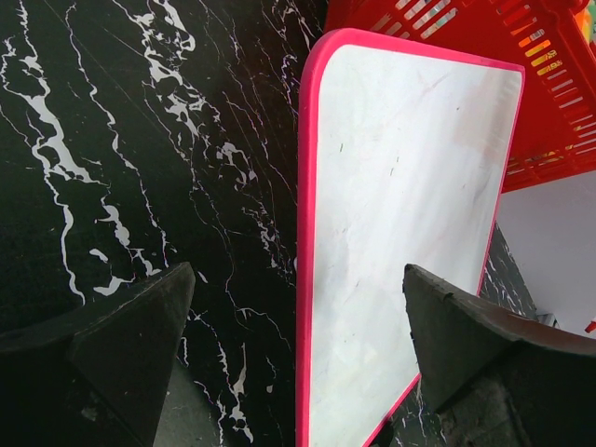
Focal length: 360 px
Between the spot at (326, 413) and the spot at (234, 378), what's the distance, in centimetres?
7.2 cm
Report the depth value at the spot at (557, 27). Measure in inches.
13.9 in
